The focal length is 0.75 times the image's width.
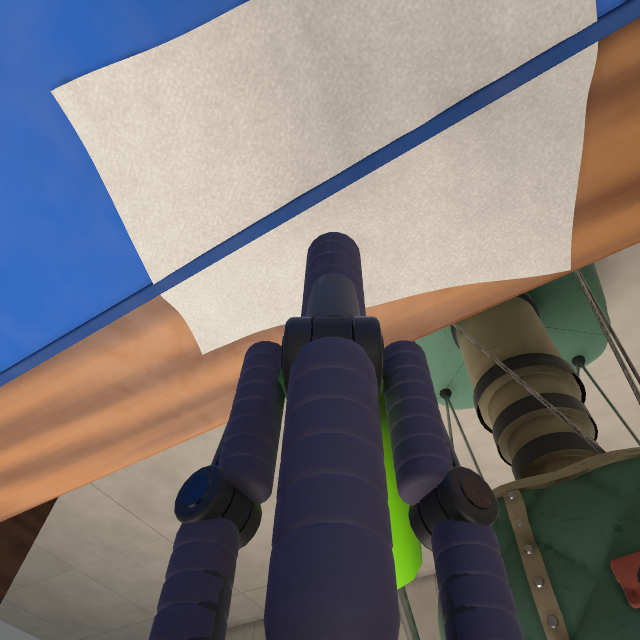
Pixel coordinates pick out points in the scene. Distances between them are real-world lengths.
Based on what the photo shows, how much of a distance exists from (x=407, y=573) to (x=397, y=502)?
0.132 feet

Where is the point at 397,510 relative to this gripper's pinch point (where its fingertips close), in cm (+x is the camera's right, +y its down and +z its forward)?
(2.1, 5.2, 2.4)

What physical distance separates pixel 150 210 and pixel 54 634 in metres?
2.94

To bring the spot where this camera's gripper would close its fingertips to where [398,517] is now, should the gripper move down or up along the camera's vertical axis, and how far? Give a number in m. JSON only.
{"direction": "down", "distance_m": 0.055}

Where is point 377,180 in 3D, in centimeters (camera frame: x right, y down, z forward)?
(3.5, -8.4, 29.2)

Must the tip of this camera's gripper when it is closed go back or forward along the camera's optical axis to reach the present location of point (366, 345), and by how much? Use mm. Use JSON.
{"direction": "back", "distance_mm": 55}

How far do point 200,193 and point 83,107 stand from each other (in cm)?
7.6

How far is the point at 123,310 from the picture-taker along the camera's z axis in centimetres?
34.6

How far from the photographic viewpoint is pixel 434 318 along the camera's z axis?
0.36 m

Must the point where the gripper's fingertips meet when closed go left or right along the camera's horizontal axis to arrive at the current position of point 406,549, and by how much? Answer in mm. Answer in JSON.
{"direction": "right", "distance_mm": 26}

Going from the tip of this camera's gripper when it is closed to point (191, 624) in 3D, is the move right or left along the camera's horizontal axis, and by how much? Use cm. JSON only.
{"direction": "left", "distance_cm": 2.7}

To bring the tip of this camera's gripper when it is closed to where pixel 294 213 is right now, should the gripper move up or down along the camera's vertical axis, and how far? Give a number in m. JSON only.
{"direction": "up", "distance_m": 0.074}

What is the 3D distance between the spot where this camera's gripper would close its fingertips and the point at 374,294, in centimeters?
22.2

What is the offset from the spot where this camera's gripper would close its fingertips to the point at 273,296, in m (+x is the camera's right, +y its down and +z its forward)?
(-0.038, -0.026, 0.221)

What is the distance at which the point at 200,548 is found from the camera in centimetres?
9.8

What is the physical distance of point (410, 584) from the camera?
6.552 ft

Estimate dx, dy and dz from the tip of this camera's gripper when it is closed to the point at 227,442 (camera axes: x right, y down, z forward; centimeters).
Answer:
(-2.6, 2.1, -1.5)

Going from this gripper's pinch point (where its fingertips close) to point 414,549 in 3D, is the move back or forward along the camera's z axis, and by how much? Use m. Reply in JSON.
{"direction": "forward", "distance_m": 0.042}

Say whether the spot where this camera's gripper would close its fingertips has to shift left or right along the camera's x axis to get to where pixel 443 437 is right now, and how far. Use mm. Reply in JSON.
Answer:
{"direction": "right", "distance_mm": 26}

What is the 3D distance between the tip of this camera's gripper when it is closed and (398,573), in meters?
0.10
